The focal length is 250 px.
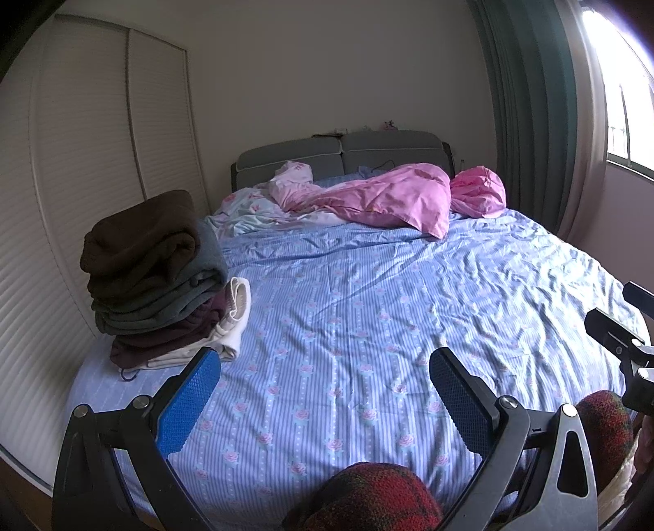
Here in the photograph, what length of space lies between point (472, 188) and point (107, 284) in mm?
1215

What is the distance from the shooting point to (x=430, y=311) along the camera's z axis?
0.487 m

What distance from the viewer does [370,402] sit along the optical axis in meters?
0.335

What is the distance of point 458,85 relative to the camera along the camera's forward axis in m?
1.666

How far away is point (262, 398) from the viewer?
0.359m

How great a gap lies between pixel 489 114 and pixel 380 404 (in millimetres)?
2642

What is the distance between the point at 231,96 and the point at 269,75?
0.406m

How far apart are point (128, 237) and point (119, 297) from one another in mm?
120

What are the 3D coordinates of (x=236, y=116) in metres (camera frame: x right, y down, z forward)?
(-0.834, -1.398, 1.946)

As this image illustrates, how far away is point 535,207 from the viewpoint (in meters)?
1.470

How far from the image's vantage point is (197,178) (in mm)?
2102

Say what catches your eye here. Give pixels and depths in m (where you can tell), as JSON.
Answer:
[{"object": "green curtain", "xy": [529, 101]}, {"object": "grey headboard", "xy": [340, 152], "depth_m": 1.908}, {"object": "blue striped bedsheet", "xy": [369, 306], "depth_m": 0.526}, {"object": "pink duvet", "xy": [385, 199], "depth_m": 0.848}]

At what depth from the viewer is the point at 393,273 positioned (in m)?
0.621

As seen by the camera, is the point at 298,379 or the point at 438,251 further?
the point at 438,251

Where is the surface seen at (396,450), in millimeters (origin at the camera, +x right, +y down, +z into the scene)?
(96, 252, 269)

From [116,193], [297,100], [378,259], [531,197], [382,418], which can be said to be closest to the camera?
[382,418]

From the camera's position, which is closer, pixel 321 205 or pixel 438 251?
pixel 438 251

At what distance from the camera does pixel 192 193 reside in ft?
6.647
